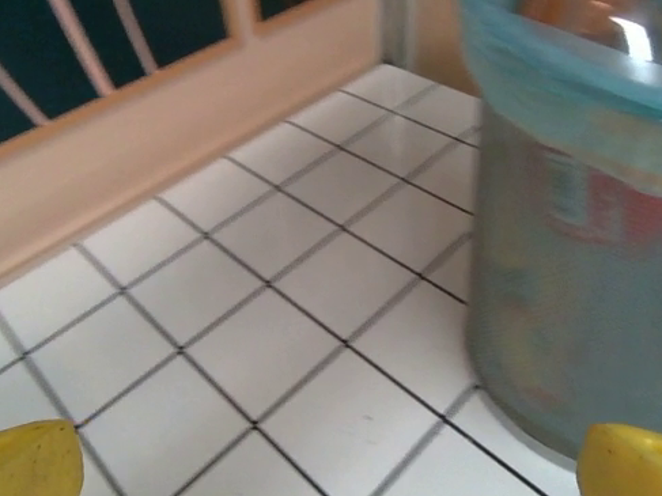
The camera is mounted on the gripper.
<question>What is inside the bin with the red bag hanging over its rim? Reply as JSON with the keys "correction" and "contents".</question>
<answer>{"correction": "The bag over the rim is light blue, not red.", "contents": "Blurry rubbish, including something with red and white on it"}</answer>
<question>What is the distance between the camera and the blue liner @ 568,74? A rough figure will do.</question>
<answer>18 centimeters</answer>
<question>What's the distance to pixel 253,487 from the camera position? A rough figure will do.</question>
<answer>37 centimeters</answer>
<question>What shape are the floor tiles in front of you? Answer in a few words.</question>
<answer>Square, laid in a grid</answer>
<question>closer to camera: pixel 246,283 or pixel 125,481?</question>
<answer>Pixel 125,481</answer>
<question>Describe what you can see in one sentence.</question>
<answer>A bin lined with a bluish bag stands on a white tiled floor with dark grout lines, near a pale pinkish wall or frame with dark panels, and two yellow gripper tips show at the bottom corners.</answer>
